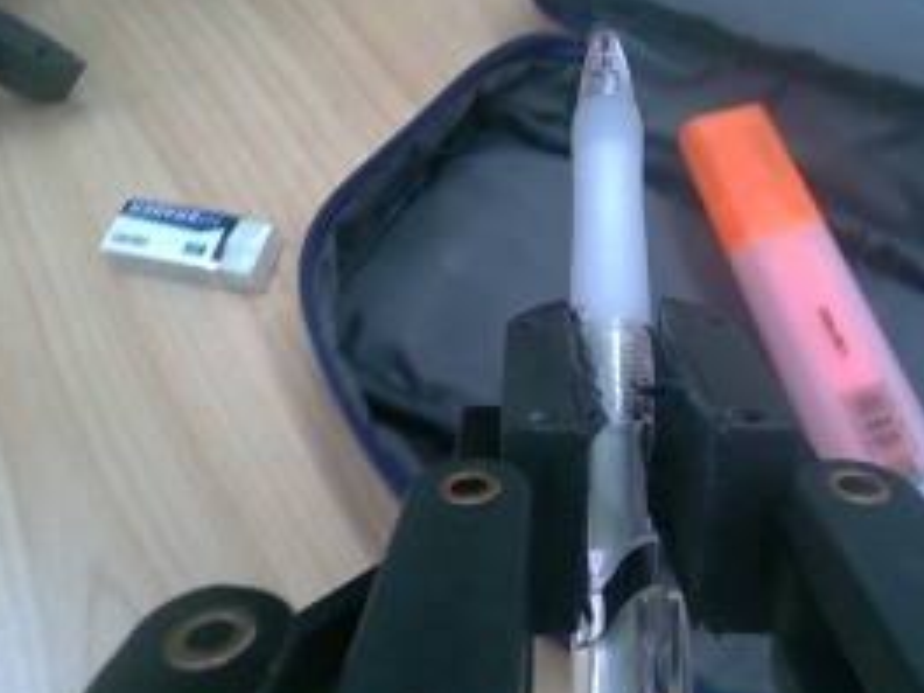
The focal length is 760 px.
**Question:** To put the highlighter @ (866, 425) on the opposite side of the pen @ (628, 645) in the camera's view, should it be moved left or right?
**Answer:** Left

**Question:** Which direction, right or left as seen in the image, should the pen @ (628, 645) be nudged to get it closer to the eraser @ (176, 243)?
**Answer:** Left

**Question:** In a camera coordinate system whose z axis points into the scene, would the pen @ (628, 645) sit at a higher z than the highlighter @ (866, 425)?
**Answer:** No

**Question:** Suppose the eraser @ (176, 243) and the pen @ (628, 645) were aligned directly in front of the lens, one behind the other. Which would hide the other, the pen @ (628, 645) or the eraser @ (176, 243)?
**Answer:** The pen

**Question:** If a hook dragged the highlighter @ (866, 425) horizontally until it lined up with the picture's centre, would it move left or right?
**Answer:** Left

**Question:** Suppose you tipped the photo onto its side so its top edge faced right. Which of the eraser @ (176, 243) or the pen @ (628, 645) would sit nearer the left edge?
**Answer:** The pen

